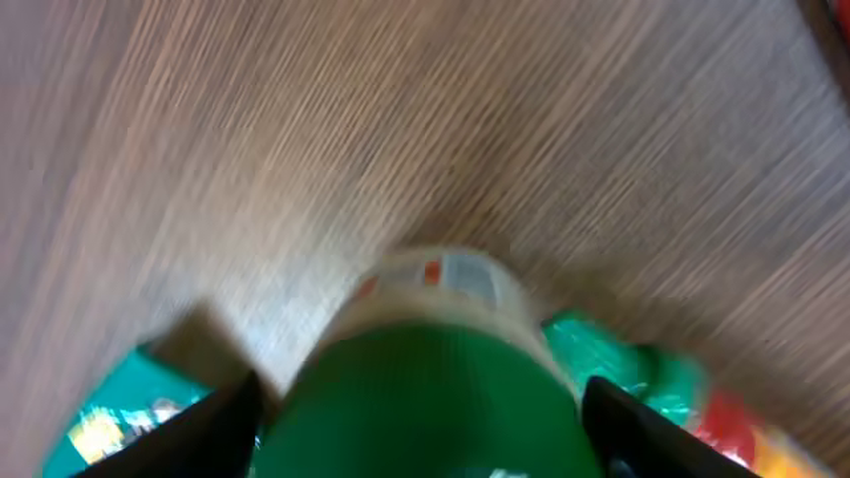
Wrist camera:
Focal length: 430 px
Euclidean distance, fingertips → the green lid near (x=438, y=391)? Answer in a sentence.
The gap from the gripper tips to the green lid near (x=438, y=391) is around 3.0 centimeters.

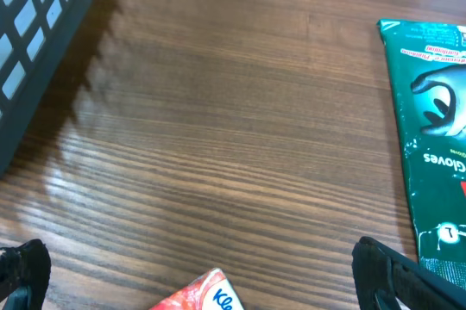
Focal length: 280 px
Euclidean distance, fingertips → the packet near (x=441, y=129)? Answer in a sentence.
The gap from the gripper tips to the packet near (x=441, y=129) is around 27.4 centimeters.

